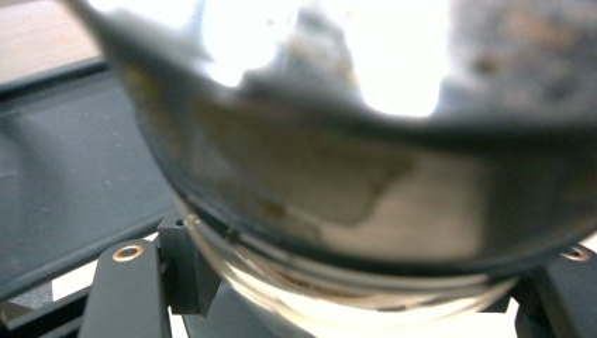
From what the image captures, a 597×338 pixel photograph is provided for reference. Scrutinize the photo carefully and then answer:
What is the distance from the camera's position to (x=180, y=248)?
7.4 centimetres

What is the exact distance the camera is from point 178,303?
74 mm

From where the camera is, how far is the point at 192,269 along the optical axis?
7.4cm

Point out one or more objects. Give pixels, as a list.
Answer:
- glass jar (338, 211)
